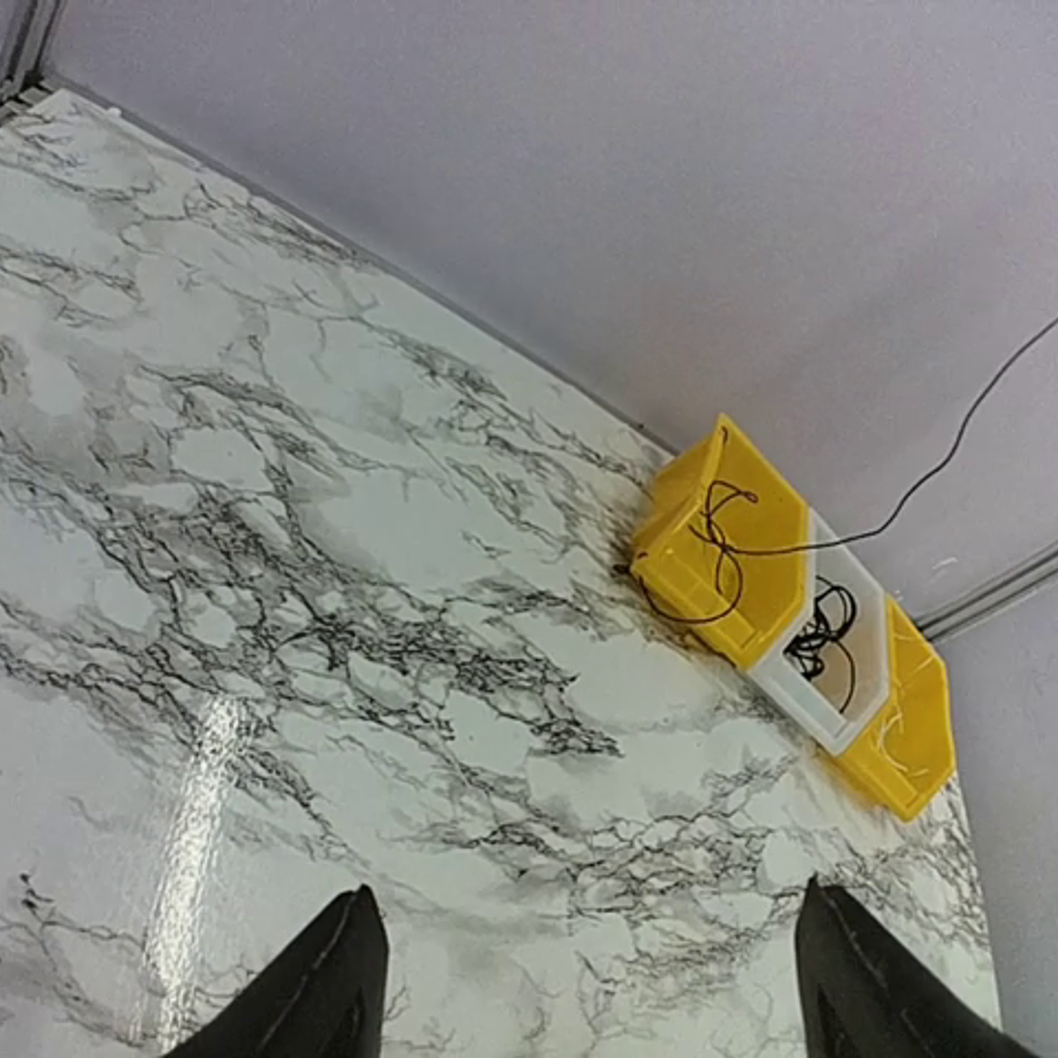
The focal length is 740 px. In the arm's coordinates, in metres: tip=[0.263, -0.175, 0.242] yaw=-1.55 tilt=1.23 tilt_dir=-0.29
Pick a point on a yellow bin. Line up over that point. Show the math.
Yellow bin: at (675, 563)
Spot straight below the gripper: (200, 970)
Offset right in the image ≈ 0.245 m
Offset up in the image ≈ 0.297 m
Image right, in the arm's axes = (cos(yaw), sin(yaw)) = (cos(-1.55), sin(-1.55)) = (0.021, -1.000)
Image up, in the arm's axes = (-sin(yaw), cos(yaw)) = (1.000, 0.021)
Move = offset right × image right + offset up × image up = 0.245 × (0.021, -1.000) + 0.297 × (1.000, 0.021) = (0.302, -0.239) m
Target = tip + move = (0.263, -0.175) + (0.302, -0.239) = (0.565, -0.414) m
Distance to move = √(0.302² + (-0.239)²) = 0.385 m
Already lined up (within 0.02 m)? 0.385 ≥ 0.02, so no
